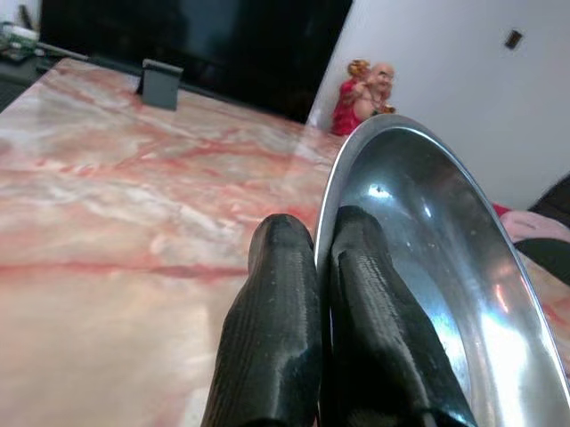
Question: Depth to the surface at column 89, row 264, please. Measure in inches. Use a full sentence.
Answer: Relative to the camera, the surface at column 89, row 264 sits at a depth of 10.6 inches.

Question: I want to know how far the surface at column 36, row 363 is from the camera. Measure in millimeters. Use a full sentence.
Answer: Measured from the camera, the surface at column 36, row 363 is 194 millimeters away.

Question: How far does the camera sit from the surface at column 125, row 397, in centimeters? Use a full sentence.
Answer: Measured from the camera, the surface at column 125, row 397 is 19.5 centimeters away.

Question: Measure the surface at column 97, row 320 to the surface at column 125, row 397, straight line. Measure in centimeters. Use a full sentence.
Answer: The estimated distance from the surface at column 125, row 397 to the surface at column 97, row 320 is 5.8 centimeters.

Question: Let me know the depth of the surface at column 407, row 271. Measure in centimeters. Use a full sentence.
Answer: The surface at column 407, row 271 lies at roughly 17.8 centimeters from the camera.

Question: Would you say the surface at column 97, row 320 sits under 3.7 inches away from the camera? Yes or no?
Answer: no

